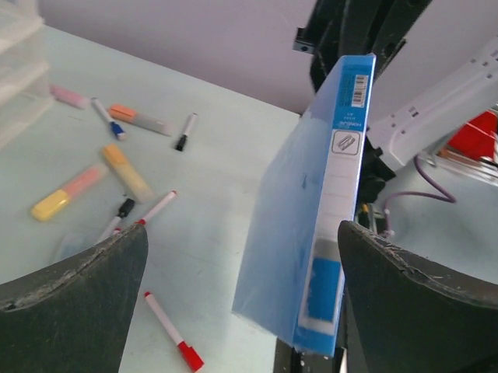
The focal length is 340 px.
The off-center distance of the red-capped marker at 192,359 from the gripper centerline is 2.1 inches left.
